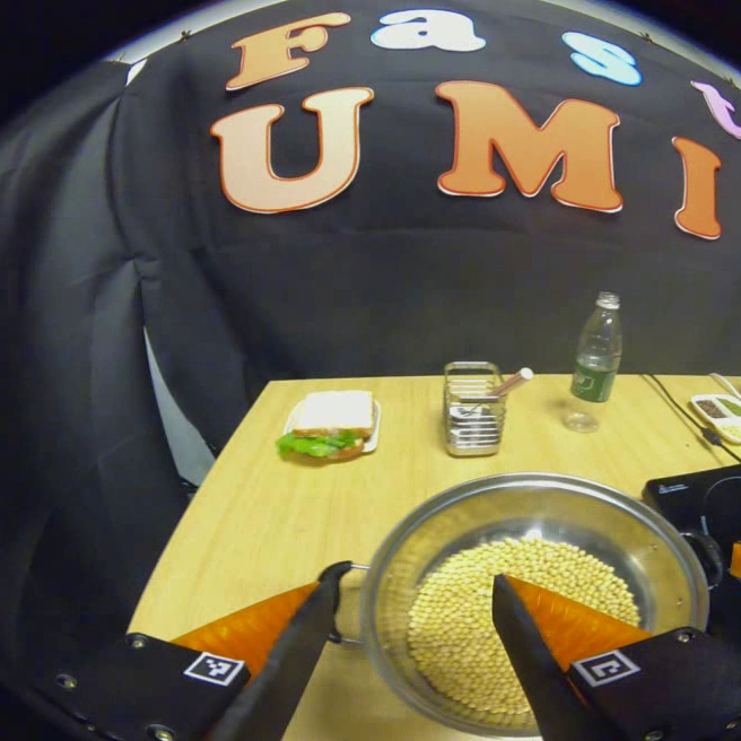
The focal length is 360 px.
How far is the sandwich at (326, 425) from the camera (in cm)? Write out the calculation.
Real size ≈ 11.1 cm
Opposite edges: (289, 425), (374, 425)
Apparent size = 374 − 289 = 85 px
Depth = focal length × real size ÷ apparent size = 360 × 11.1 ÷ 85 = 47.0 cm
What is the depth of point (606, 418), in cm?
52.0
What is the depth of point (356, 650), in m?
0.234
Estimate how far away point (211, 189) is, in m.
0.452
